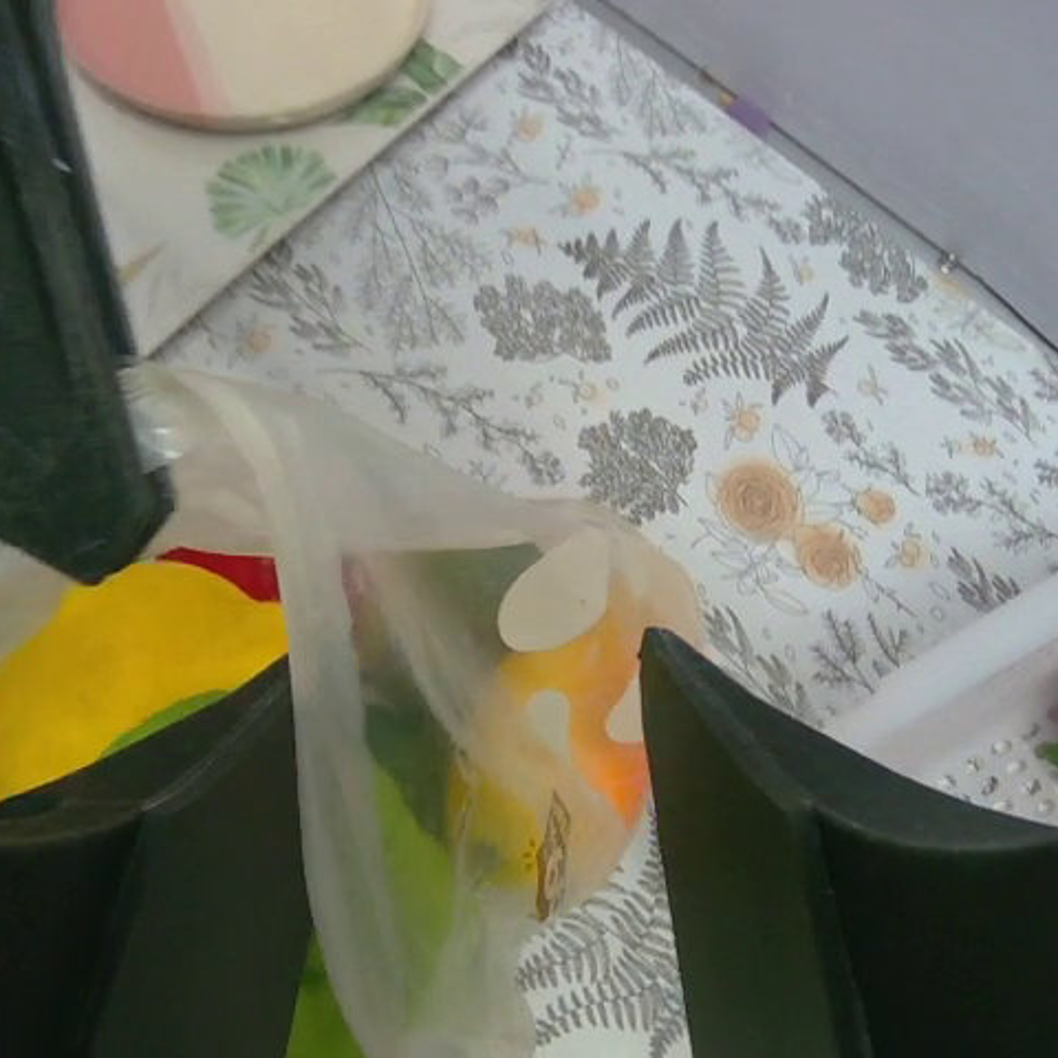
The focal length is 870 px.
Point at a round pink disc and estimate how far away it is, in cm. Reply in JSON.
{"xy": [236, 45], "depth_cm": 47.6}
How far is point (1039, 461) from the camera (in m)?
0.429
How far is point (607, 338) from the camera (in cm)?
44.0
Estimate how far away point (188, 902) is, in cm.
7.4
